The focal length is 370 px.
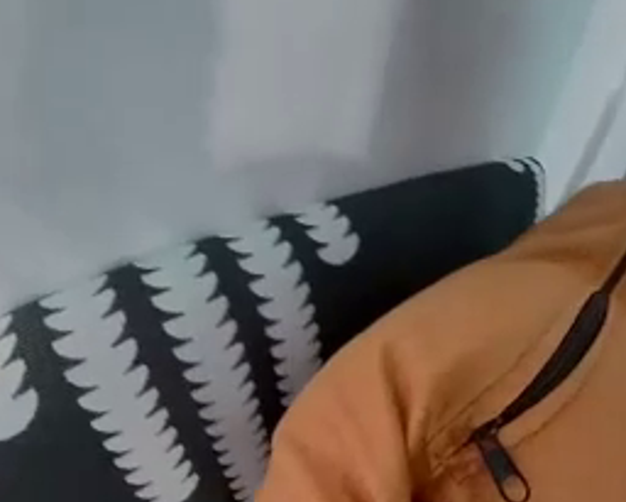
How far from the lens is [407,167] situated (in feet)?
1.353

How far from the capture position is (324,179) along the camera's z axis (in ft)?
1.119

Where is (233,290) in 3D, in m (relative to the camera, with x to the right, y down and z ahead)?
(-0.060, 0.028, 0.277)

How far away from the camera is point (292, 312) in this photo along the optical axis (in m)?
0.303

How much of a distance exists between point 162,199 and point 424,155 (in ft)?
0.965

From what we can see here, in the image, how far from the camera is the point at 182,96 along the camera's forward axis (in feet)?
0.743

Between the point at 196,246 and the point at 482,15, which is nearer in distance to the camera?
the point at 196,246

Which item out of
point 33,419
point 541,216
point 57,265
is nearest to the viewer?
point 33,419

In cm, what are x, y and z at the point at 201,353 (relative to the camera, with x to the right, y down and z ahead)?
(-8.2, 7.1, 25.7)

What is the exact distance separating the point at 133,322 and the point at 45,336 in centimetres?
5.5

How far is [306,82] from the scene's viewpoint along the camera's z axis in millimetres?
278

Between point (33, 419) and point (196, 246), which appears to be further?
point (196, 246)

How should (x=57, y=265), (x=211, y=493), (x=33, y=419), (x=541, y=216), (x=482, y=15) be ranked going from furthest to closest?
(x=541, y=216) → (x=482, y=15) → (x=211, y=493) → (x=57, y=265) → (x=33, y=419)

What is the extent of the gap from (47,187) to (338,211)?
23.0cm

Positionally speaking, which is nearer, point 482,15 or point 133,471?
point 133,471

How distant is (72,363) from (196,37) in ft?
0.665

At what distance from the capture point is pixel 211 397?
26.2 cm

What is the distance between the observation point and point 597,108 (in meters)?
0.750

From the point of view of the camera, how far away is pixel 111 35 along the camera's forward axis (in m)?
0.183

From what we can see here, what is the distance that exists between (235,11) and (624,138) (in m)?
0.979

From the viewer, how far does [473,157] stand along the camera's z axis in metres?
0.496

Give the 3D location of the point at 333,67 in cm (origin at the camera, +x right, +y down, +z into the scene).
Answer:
(1.3, -14.4, 28.5)

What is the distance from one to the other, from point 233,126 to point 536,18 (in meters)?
0.433
